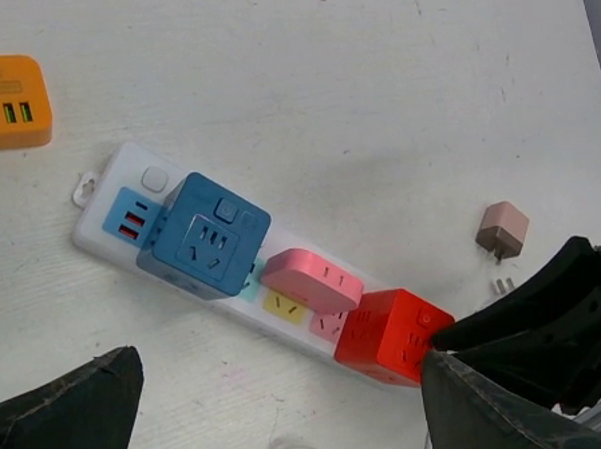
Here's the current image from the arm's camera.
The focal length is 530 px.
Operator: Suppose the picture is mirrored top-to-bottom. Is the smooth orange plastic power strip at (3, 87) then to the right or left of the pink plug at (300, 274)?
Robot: left
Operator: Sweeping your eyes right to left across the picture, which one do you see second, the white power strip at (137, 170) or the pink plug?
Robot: the white power strip
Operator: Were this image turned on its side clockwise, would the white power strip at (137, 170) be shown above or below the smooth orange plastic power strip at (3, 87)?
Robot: below
